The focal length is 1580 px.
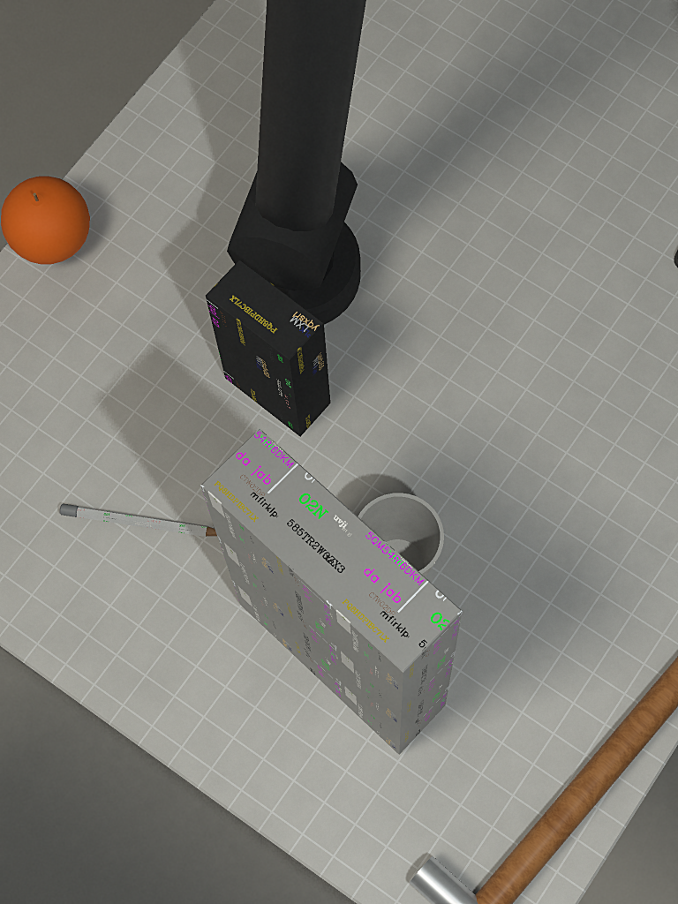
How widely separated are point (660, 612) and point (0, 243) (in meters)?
1.481

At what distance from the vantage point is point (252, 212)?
125.9 centimetres

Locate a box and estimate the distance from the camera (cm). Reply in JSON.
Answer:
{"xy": [334, 591], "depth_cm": 98.5}

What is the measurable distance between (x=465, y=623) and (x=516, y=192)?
0.398 metres

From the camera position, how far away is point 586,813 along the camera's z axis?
1207 millimetres

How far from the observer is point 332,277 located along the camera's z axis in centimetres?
135.2

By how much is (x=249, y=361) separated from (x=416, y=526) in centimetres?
18.8

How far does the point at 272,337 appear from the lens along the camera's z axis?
3.917ft

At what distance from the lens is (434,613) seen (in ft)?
3.209

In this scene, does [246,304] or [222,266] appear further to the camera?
[222,266]

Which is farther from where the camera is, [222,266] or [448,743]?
[222,266]

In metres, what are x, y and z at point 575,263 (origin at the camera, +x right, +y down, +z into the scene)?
(0.207, -0.165, 1.389)

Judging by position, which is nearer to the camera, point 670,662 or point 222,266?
point 670,662

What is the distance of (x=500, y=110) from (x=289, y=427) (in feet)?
1.189

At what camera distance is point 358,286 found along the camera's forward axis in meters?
1.382

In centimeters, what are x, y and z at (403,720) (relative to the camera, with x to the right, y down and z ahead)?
(4.6, 19.1, 112.4)

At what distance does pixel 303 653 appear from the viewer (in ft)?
4.024

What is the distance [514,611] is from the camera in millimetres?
1282
